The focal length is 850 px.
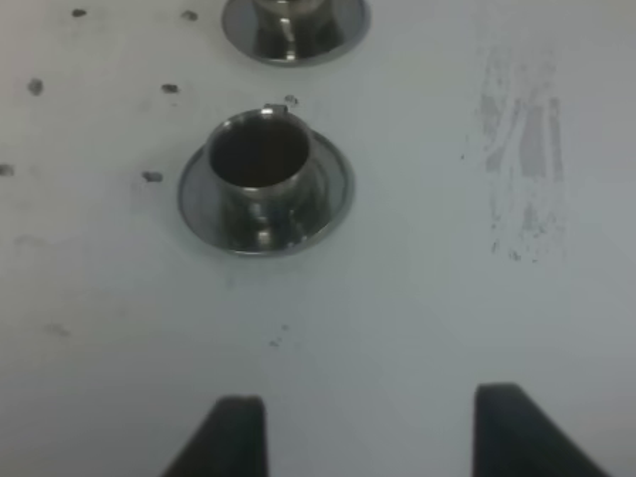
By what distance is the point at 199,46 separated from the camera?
1.845ft

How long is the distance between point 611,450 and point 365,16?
321 mm

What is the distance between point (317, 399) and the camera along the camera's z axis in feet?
1.311

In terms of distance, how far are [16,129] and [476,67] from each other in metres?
0.286

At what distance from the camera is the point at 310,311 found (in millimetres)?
430

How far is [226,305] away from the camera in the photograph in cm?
43.6

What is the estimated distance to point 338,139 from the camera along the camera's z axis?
50.2 centimetres

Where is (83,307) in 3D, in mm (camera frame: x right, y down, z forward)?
(-120, 35, 443)

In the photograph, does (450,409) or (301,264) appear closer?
(450,409)

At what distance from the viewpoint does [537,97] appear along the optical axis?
1.674ft

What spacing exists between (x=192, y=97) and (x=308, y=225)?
0.137 meters

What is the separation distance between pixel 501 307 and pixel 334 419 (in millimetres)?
101

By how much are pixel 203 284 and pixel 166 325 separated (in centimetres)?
2.9

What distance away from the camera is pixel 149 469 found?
38.5 centimetres

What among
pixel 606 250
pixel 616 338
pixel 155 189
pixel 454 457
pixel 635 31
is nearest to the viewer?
pixel 454 457

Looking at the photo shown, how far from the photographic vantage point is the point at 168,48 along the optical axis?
56.4 cm

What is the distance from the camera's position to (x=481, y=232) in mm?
452

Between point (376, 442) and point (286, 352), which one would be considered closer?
point (376, 442)

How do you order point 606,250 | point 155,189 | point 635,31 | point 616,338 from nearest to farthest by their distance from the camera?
1. point 616,338
2. point 606,250
3. point 155,189
4. point 635,31

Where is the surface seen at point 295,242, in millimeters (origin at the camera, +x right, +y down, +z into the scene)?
(-12, 2, 447)

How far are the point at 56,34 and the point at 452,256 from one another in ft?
1.042

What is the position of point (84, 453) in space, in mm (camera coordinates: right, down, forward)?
(-105, 97, 393)

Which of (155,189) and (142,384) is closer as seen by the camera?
(142,384)
